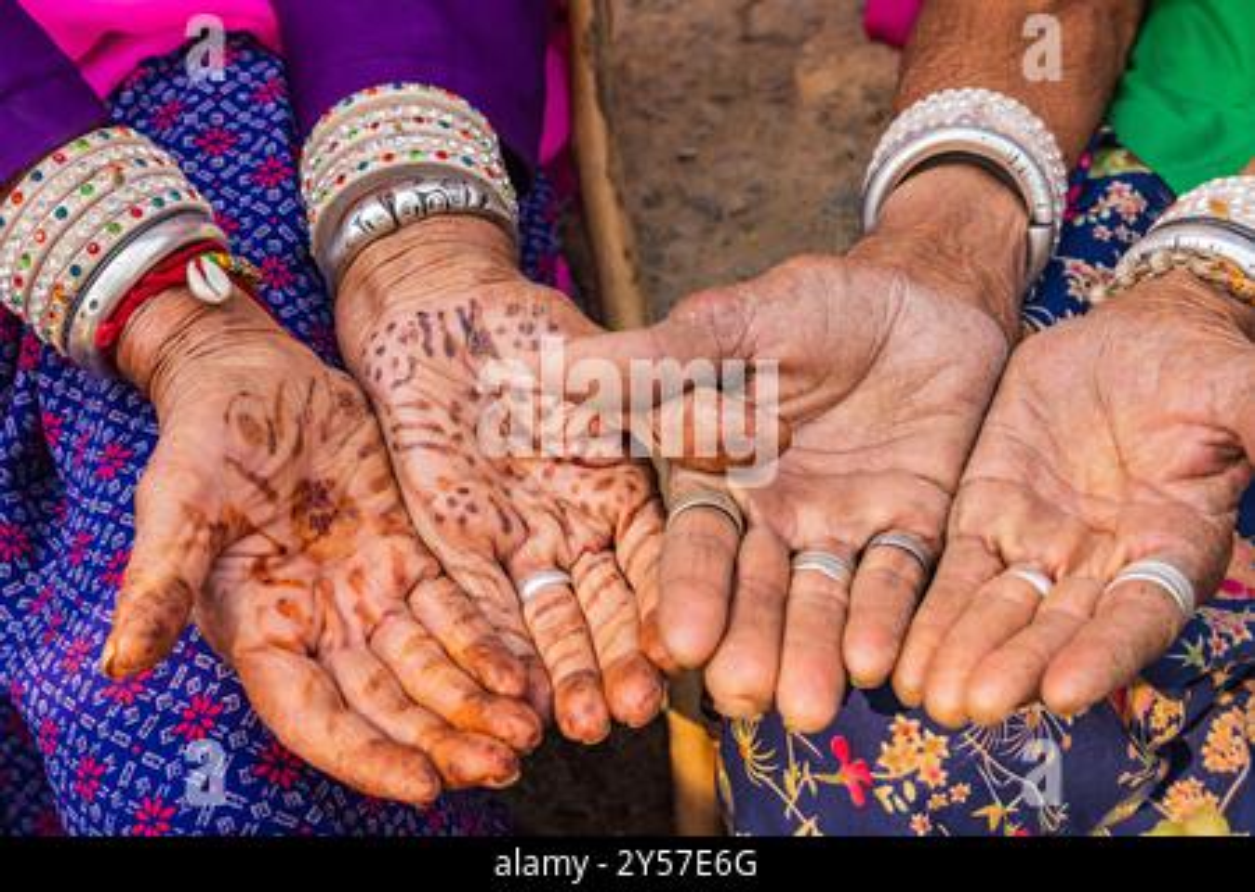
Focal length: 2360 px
From the viewpoint of this photo, the silver ring @ (1161, 581) is 25.5 in away.
The camera's distance to the silver bangle @ (980, 146) is greater than its distance to pixel (706, 525) by 4.9 in.
The beaded bracelet @ (394, 160) and the silver bangle @ (980, 146) are 7.8 in apart.
